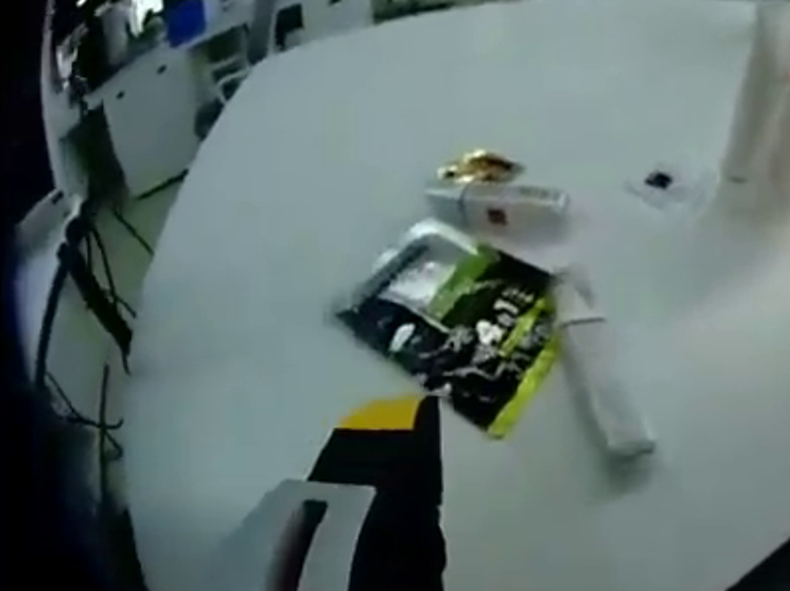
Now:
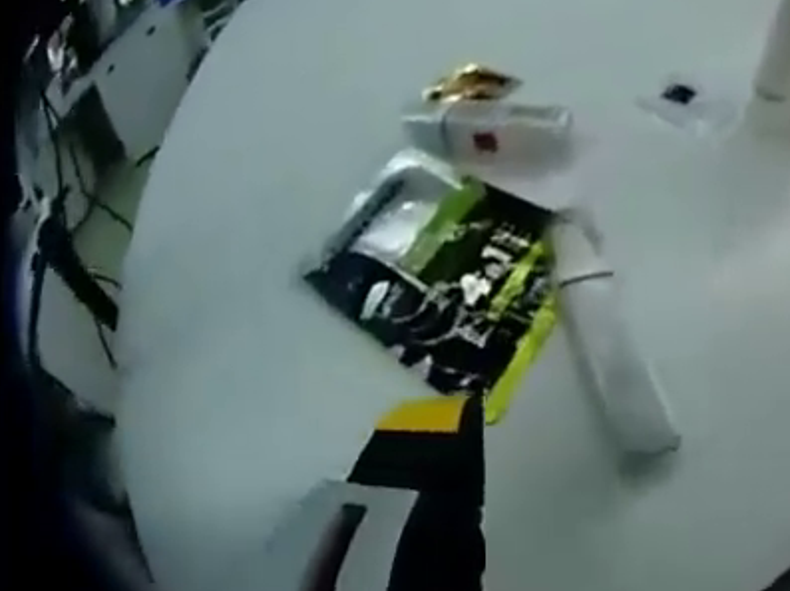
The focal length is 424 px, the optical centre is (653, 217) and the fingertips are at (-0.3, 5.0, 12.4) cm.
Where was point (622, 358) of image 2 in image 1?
[608, 382]
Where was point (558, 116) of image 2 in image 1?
[557, 197]
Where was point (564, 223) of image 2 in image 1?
[561, 284]
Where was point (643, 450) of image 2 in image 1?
[621, 454]
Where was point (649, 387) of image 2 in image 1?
[630, 403]
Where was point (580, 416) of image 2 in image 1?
[574, 433]
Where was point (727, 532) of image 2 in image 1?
[701, 530]
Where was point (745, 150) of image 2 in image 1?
[715, 226]
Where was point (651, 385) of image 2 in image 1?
[632, 402]
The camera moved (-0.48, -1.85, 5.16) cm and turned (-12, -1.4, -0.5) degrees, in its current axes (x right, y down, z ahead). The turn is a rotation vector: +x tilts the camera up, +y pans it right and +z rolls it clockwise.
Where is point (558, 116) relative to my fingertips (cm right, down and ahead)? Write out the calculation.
In image 1: (557, 197)
Lens distortion: too large to triangulate
Depth ≈ 25.6 cm
Right of the camera ≈ -6.0 cm
Down from the camera ≈ -6.3 cm
Offset = (right, down, depth) - fingertips = (-6.0, -6.3, 25.6) - (-0.3, 5.0, 12.4) = (-5.7, -11.3, 13.2) cm
Between the fingers? no
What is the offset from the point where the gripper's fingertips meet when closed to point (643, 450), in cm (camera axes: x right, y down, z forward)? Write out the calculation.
In image 1: (621, 454)
Lens distortion: large, but it mostly cancels out here
With the camera's turn undone = (621, 454) rotated by (12, 1.4, 0.5) degrees = (632, 348)
Shift in y = 348 - 450 = -102 px
Pixels from centre = 348 - 217 = 131 px
Depth = (focal length * move down - pixels from centre * move ahead) / shift = (424 * (-1.85) - 131 * 5.16) / (-102) = (-784.4 - 675.96) / (-102) = -1460.36 / (-102) = 14.3 cm
Right of the camera ≈ -0.4 cm
Down from the camera ≈ 8.8 cm
Offset = (right, down, depth) - fingertips = (-0.4, 8.8, 14.3) - (-0.3, 5.0, 12.4) = (-0.1, 3.8, 1.9) cm
Between the fingers? no
